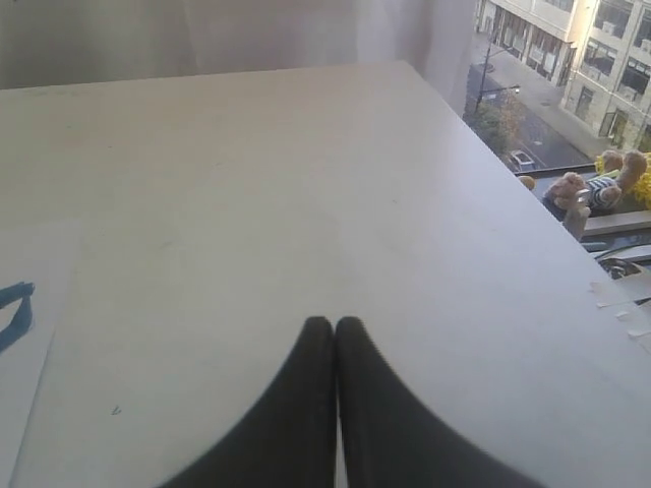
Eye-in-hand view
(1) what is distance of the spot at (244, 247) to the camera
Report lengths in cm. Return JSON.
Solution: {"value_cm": 39.8}
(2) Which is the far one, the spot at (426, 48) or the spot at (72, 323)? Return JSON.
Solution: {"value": "spot at (426, 48)"}
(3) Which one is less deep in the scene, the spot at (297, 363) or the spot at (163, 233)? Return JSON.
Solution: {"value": "spot at (297, 363)"}
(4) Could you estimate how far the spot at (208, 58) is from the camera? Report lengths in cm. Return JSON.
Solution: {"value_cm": 75.0}
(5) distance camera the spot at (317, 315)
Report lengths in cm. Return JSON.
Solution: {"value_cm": 33.8}
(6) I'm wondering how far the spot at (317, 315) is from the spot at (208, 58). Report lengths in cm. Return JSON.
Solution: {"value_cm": 54.1}
